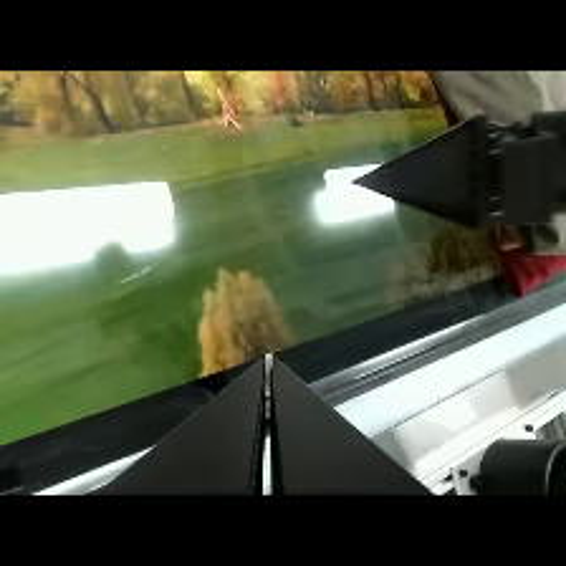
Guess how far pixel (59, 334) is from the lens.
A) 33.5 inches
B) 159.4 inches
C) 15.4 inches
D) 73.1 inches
C
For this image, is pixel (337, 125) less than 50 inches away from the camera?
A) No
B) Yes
B
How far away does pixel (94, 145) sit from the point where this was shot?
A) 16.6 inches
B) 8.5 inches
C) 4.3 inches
A
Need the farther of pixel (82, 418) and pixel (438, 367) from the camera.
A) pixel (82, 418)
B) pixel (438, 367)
B
